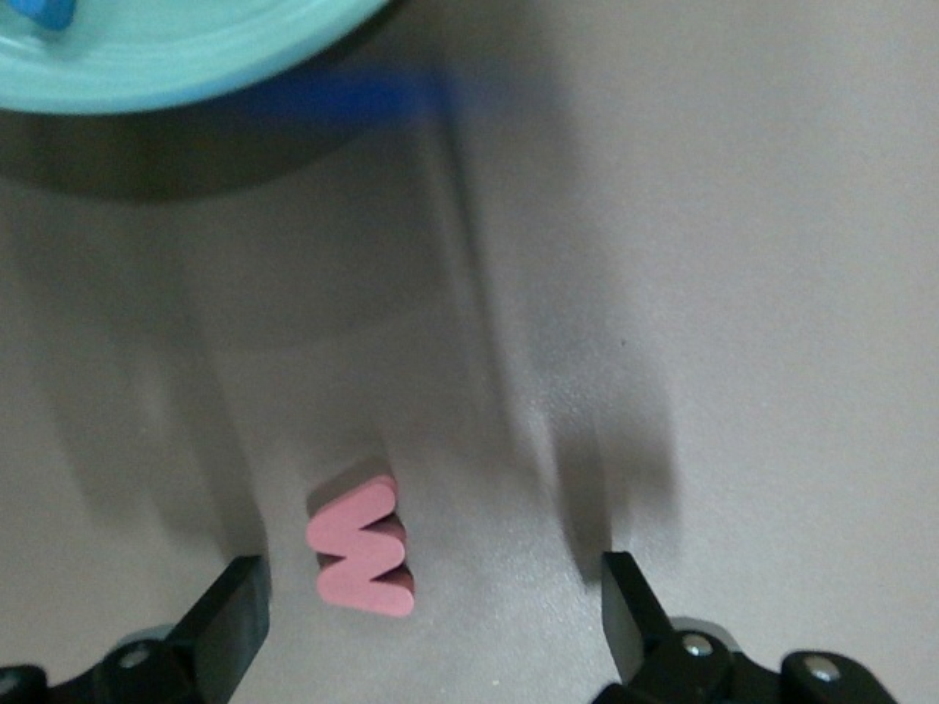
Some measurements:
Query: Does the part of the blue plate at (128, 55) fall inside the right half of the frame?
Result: no
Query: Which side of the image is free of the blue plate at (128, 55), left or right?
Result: right
